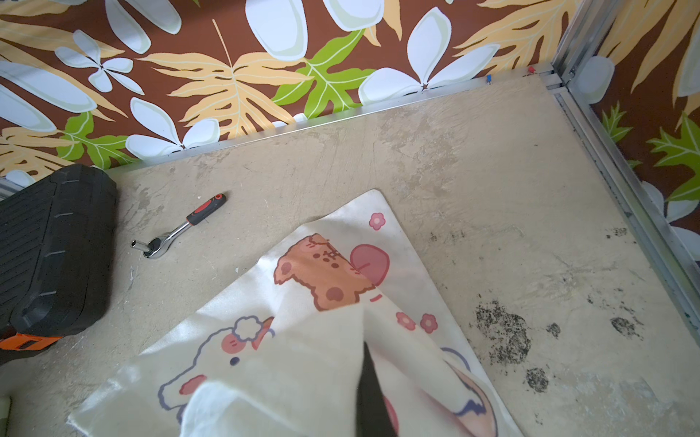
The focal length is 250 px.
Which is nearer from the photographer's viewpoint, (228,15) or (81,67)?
(228,15)

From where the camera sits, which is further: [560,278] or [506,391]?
[560,278]

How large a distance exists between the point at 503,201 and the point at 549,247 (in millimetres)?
68

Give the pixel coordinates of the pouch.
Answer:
[322,340]

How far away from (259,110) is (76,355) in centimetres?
45.4

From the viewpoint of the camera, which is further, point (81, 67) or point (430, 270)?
point (81, 67)

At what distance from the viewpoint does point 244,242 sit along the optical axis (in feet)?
1.226

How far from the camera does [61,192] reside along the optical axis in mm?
401

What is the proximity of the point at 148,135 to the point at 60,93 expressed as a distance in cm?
12.2

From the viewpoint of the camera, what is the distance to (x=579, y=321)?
0.245 m

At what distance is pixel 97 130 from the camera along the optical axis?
477 mm

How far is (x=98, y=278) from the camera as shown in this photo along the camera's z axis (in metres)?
0.378

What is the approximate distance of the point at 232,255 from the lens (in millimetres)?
369

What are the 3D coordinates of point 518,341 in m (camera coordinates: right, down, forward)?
(0.173, 0.118, 0.250)

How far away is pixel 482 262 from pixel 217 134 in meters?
0.522

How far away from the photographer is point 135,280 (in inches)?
15.36

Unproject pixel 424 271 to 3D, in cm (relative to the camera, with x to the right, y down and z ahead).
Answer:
(9.2, 6.0, 29.6)

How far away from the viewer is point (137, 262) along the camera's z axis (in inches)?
15.91
